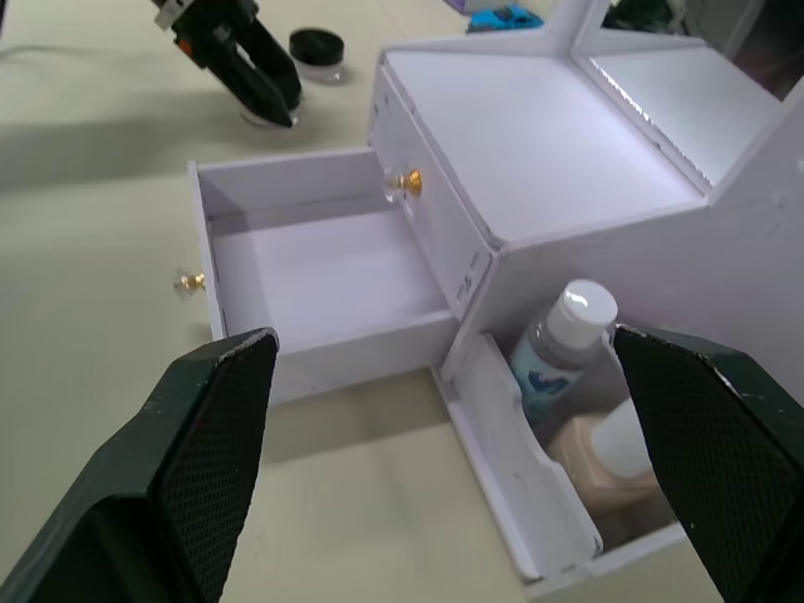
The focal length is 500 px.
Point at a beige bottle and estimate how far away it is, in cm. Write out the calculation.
Position in the image: (601, 451)
Opposite edges: (586, 414), (618, 508)
Apparent span = √((618 - 586)² + (508 - 414)²) = 99 px
Real span ≈ 4.1 cm
Depth = focal length · real span / apparent span = 500 · 4.1 / 99 = 20.7 cm
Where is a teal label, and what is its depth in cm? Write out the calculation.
Position in the image: (543, 382)
Opposite edges: (511, 368), (558, 399)
Apparent span = √((558 - 511)² + (399 - 368)²) = 56 px
Real span ≈ 2.6 cm
Depth = focal length · real span / apparent span = 500 · 2.6 / 56 = 23.2 cm
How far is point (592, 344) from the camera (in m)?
0.208
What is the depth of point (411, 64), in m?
0.278
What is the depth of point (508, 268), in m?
0.213
